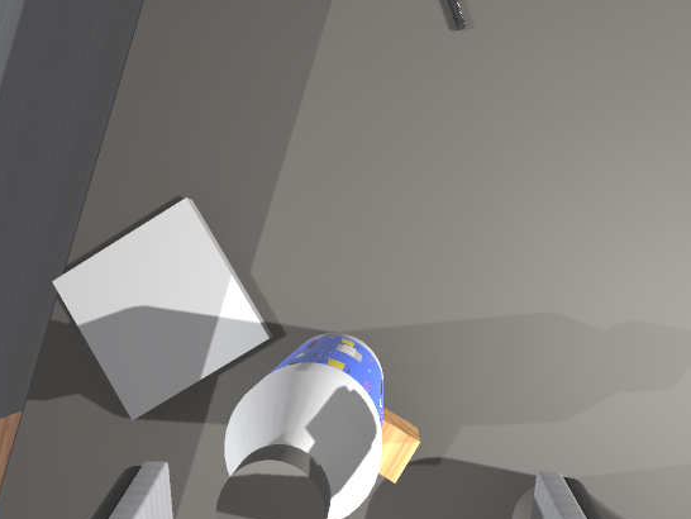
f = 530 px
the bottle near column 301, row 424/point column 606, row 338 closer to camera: bottle near column 301, row 424
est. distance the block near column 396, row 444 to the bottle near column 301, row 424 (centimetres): 13.2
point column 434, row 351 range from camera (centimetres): 30.9
